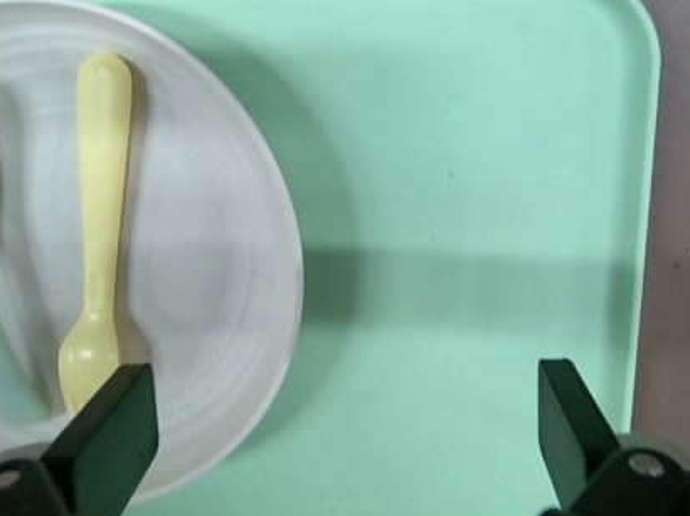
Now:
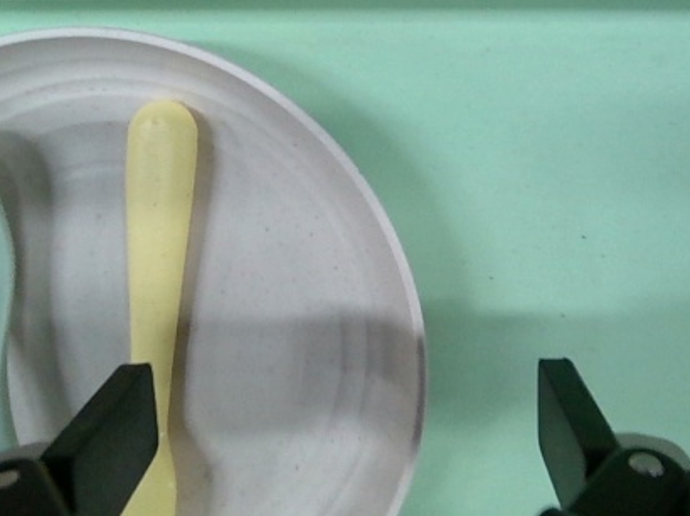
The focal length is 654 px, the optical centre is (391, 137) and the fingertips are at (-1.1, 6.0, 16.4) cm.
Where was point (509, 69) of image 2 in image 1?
[392, 31]
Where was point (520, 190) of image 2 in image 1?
[399, 134]
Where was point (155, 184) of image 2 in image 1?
[99, 122]
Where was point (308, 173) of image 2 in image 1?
[221, 117]
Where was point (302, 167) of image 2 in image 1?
[215, 111]
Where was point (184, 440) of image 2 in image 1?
[128, 323]
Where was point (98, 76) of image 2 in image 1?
[52, 32]
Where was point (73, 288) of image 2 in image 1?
[40, 202]
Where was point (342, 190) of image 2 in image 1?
[243, 135]
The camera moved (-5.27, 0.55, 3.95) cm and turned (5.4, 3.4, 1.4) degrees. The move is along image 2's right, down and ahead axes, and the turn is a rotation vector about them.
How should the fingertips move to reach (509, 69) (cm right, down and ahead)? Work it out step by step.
Match in image 1: (392, 31)
Lens distortion: small
With the camera's turn undone = (392, 31) rotated by (-5.4, -3.4, -1.4) degrees = (352, 94)
Parallax in x = 352 - 509 = -157 px
Pixels from centre = 352 - 391 = -39 px
Depth = (focal length · move right - pixels from centre · move ahead) / parallax = (654 · (-5.27) - (-39) · 3.95) / (-157) = (-3446.58 - (-154.05)) / (-157) = -3292.53 / (-157) = 21.0 cm
Right of the camera = (x - centre x) · depth / focal length = (509 - 391) · 21.0 / 654 = 3.8 cm
Down from the camera = (y - centre y) · depth / focal length = (69 - 137) · 21.0 / 654 = -2.2 cm
From the fingertips = (right, down, depth) - fingertips = (3.8, -2.2, 21.0) - (-1.1, 6.0, 16.4) = (4.9, -8.2, 4.6) cm
Would closing now pinch that exact spot? no
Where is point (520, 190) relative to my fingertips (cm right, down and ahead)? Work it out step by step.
Match in image 1: (399, 134)
Lens distortion: small
With the camera's turn undone = (399, 134) rotated by (-5.4, -3.4, -1.4) degrees = (361, 196)
Parallax in x = 361 - 520 = -159 px
Pixels from centre = 361 - 391 = -30 px
Depth = (focal length · move right - pixels from centre · move ahead) / parallax = (654 · (-5.27) - (-30) · 3.95) / (-159) = (-3446.58 - (-118.5)) / (-159) = -3328.08 / (-159) = 20.9 cm
Right of the camera = (x - centre x) · depth / focal length = (520 - 391) · 20.9 / 654 = 4.1 cm
Down from the camera = (y - centre y) · depth / focal length = (190 - 137) · 20.9 / 654 = 1.7 cm
From the fingertips = (right, down, depth) - fingertips = (4.1, 1.7, 20.9) - (-1.1, 6.0, 16.4) = (5.2, -4.3, 4.5) cm
Would closing now pinch that exact spot? no
